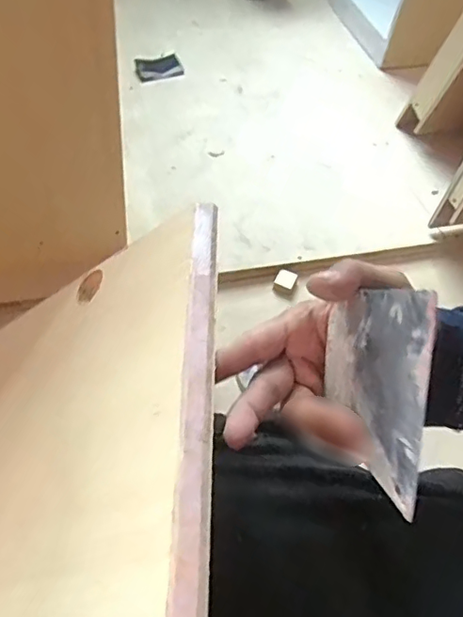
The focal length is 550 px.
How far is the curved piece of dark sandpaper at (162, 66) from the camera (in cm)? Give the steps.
Edge pixels: (135, 72), (182, 65)
Real span: about 12.0 cm
Span in pixels = sqrt((182 - 135)^2 + (72 - 65)^2) = 48 px
Depth = focal length * real span / span in pixels = 550 * 12.0 / 48 = 137.5 cm
